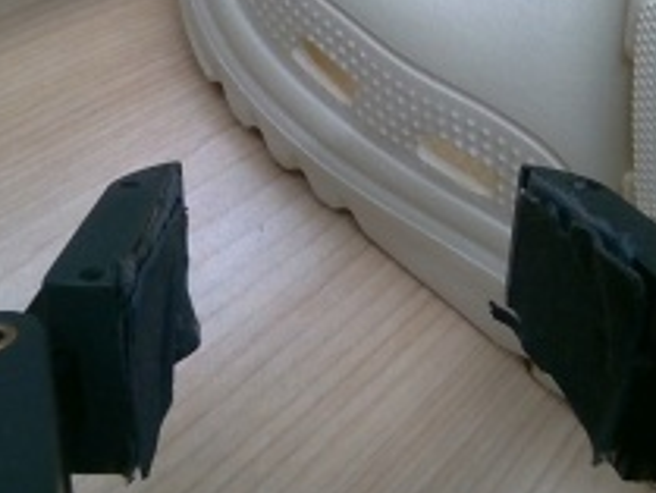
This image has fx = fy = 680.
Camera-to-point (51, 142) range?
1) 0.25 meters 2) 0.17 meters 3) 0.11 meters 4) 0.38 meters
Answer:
2
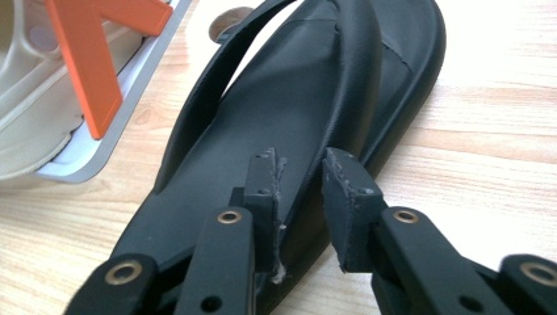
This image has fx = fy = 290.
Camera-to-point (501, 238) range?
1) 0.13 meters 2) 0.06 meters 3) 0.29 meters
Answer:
1
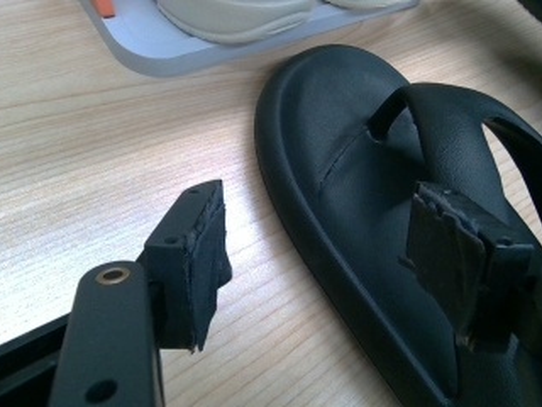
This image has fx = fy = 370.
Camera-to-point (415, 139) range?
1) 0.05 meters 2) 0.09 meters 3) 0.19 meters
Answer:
3
